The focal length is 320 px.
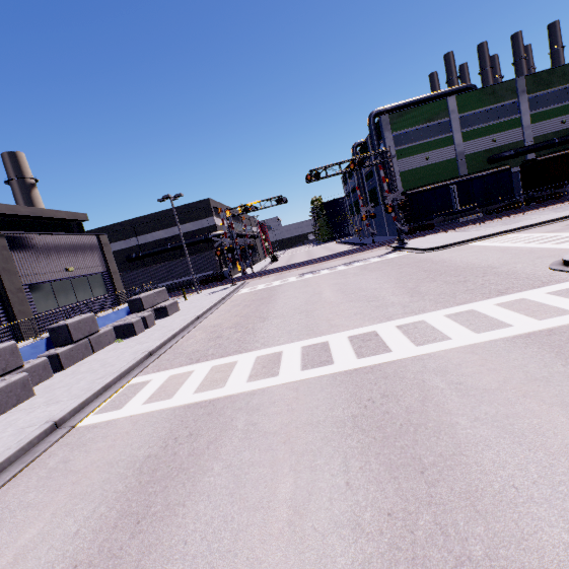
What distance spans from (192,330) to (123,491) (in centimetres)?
1167

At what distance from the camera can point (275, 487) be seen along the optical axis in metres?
4.31

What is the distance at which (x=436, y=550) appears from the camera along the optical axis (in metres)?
3.02

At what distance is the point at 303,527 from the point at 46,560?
3330 mm

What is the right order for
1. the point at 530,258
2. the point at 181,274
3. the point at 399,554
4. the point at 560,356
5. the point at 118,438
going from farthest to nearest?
the point at 181,274, the point at 530,258, the point at 118,438, the point at 560,356, the point at 399,554

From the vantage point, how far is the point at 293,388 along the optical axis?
23.2 ft

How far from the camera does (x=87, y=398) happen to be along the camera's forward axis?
9080 millimetres

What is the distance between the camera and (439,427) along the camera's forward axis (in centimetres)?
469

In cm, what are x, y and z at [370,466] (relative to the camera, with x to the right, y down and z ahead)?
(114, 241, 427)

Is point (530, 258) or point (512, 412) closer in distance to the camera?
point (512, 412)

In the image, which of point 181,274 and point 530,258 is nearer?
point 530,258

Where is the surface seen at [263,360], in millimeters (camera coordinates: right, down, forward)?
(-619, 2210, 9347)

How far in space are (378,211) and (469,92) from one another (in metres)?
18.5

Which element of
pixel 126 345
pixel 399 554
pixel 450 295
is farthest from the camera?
pixel 126 345

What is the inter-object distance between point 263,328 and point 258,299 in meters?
7.94

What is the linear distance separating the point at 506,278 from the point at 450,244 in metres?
12.2

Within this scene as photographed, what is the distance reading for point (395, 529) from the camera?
3.31 metres

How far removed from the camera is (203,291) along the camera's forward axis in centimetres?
3417

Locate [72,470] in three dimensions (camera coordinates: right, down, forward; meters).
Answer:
(-3.96, 3.47, 5.98)

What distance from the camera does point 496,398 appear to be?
16.6ft

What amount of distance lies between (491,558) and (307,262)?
36460mm

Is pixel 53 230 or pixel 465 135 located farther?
pixel 465 135

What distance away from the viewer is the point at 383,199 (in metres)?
42.4
